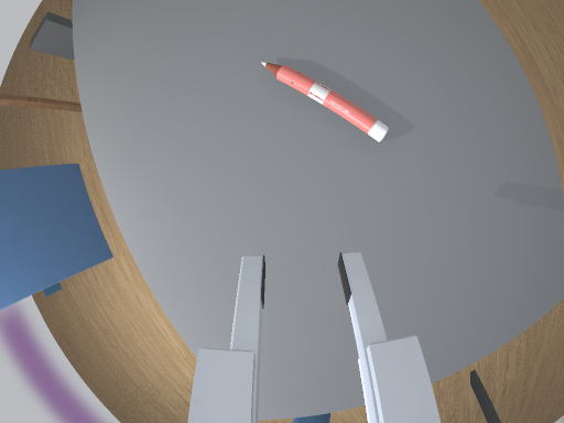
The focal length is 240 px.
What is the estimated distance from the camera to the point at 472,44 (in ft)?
0.462

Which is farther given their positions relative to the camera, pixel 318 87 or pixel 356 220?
pixel 356 220

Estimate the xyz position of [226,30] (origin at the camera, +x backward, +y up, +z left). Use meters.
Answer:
(-0.191, 0.185, 0.057)

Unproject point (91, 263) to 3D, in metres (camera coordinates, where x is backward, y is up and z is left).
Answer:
(-1.097, -0.313, 1.137)

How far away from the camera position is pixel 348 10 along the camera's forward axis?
0.164 metres

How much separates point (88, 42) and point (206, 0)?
0.244 m

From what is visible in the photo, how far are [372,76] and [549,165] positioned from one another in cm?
22.4

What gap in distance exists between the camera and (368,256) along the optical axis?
7.97 inches

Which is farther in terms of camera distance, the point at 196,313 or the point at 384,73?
the point at 196,313

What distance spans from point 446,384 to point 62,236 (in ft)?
8.022

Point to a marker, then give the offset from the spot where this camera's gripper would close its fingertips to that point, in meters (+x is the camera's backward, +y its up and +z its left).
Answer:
(329, 99), offset (-0.046, 0.114, -0.027)

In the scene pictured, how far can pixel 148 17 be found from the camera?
20.5cm

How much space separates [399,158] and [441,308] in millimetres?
159

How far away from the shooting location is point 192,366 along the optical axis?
51.20 inches

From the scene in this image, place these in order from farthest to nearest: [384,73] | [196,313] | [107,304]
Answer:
[107,304]
[196,313]
[384,73]

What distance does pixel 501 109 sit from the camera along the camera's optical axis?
147 mm

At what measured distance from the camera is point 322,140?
0.636 feet

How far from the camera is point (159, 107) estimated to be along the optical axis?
222 mm
